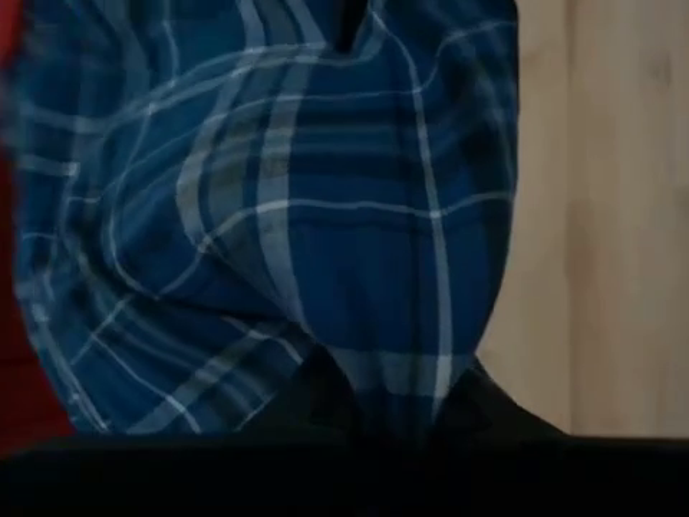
Is the point at <665, 326> set back farther from the camera than the point at <61, 151>?
A: Yes
B: No
A
Can you tell if the point at <537, 115> is more than 290 mm away from the camera?
A: Yes
B: No
A
What's the depth of the point at <5, 345> in this frame?
A: 200 mm
B: 389 mm
A
please estimate depth for the point at <688, 180>
A: 412 mm
B: 195 mm
A
